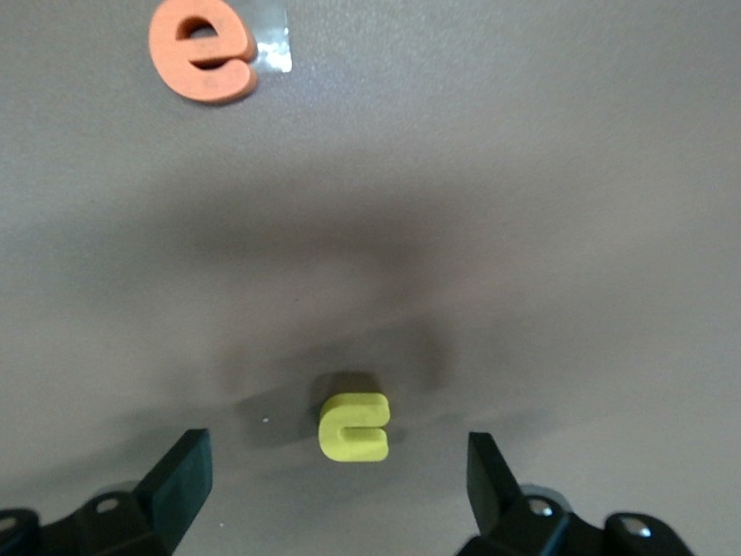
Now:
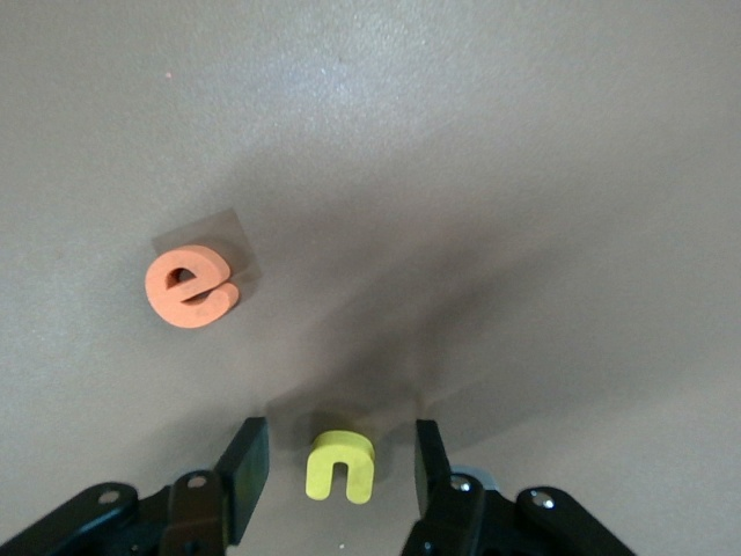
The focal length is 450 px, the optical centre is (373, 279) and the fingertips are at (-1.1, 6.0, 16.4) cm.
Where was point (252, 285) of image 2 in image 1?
[274, 77]
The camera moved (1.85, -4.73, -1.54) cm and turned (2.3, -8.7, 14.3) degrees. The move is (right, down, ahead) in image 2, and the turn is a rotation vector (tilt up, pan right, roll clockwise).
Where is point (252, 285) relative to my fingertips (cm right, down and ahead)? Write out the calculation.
In image 1: (274, 77)
Lens distortion: small
Without the rotation = (274, 77) rotated by (-2.3, 8.7, -14.3) degrees = (302, 124)
Parallax in y = 124 − 285 = -161 px
Pixels from centre = 124 − 279 = -155 px
Depth = (focal length × move down − pixels from centre × move ahead) / parallax = (450 × (-4.73) − (-155) × (-1.54)) / (-161) = (-2128.5 − 238.7) / (-161) = -2367.2 / (-161) = 14.7 cm
Right of the camera = (x − centre x) × depth / focal length = (252 − 373) × 14.7 / 450 = -4.0 cm
Down from the camera = (y − centre y) × depth / focal length = (285 − 279) × 14.7 / 450 = 0.2 cm
From the fingertips = (right, down, depth) − fingertips = (-4.0, 0.2, 14.7) − (-1.1, 6.0, 16.4) = (-2.9, -5.8, -1.7) cm
Would closing now pinch that exact spot? no
